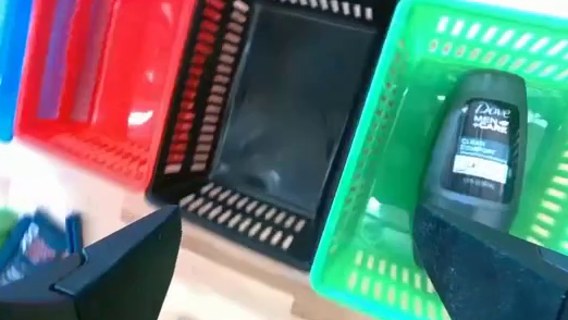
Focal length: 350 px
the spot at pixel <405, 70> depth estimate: 8 inches
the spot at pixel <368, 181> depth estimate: 8 inches
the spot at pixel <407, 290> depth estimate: 8 inches
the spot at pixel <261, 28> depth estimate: 9 inches
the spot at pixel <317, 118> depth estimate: 9 inches
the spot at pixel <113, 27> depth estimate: 11 inches
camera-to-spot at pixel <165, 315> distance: 11 inches
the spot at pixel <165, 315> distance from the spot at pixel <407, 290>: 8 inches
